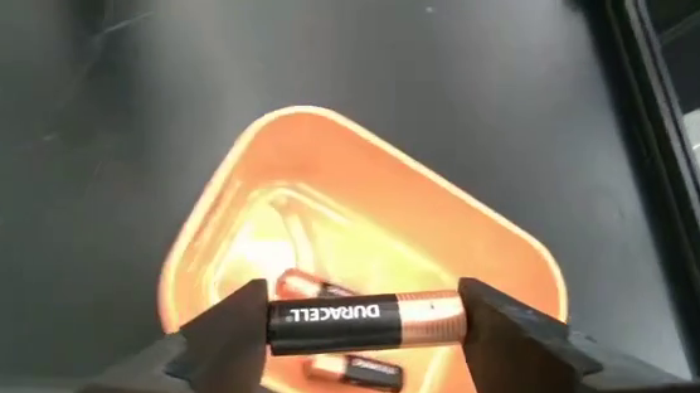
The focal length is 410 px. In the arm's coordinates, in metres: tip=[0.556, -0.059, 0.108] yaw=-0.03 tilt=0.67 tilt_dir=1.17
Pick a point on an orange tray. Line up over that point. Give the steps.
Orange tray: at (321, 203)
Going straight down, the gripper lands at: (357, 297)
Offset right in the image: about 0.020 m, ignoring height (the point only appears left of the landing spot because of the viewpoint)
Offset up in the image: about 0.061 m
Image right, in the arm's axes = (cos(yaw), sin(yaw)) = (cos(-0.03), sin(-0.03)) = (1.000, -0.030)
Image up, in the arm's axes = (-sin(yaw), cos(yaw)) = (0.030, 1.000)
Move = offset right * image right + offset up * image up = 0.020 * (1.000, -0.030) + 0.061 * (0.030, 1.000) = (0.022, 0.060) m
Goal = tip + move = (0.556, -0.059) + (0.022, 0.060) = (0.578, 0.001) m
Length of the move = sqrt(0.022^2 + 0.060^2) = 0.064 m
Lined up before moving (within 0.02 m)? 0.064 >= 0.02, so no
